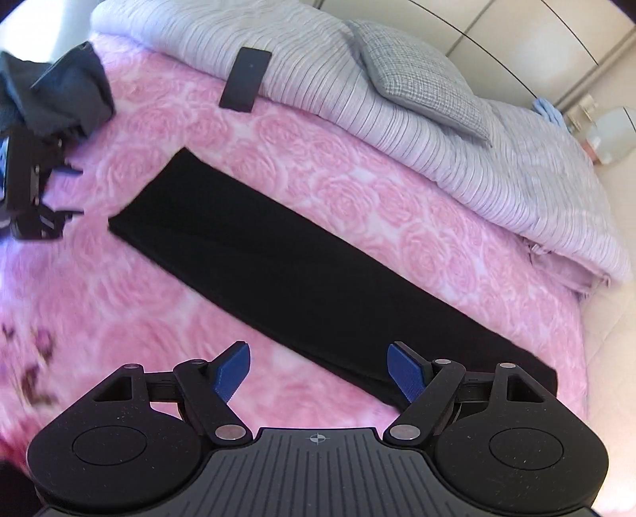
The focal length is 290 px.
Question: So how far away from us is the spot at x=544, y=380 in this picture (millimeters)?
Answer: Estimated at 572 millimeters.

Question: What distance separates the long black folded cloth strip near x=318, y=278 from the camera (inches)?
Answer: The depth is 18.9 inches.

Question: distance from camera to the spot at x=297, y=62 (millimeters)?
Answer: The spot at x=297, y=62 sits about 557 millimeters away.

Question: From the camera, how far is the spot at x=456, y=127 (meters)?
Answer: 0.628 meters or so.

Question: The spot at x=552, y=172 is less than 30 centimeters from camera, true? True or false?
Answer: false

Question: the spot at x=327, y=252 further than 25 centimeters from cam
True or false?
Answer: true

